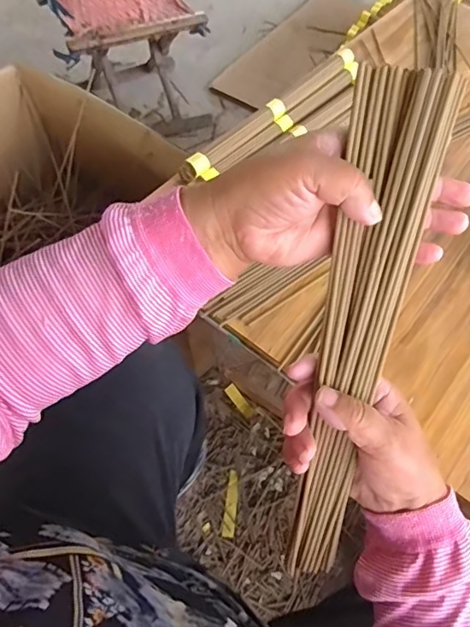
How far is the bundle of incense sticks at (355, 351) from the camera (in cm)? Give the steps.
Edge pixels: (406, 69), (329, 569)
Real size: about 29.9 cm
Size in the image = sqrt((406 - 329)^2 + (569 - 69)^2) = 506 px
Focal length: about 490 px
Distance from the camera = focal length * real size / size in the image = 490 * 29.9 / 506 = 29.0 cm
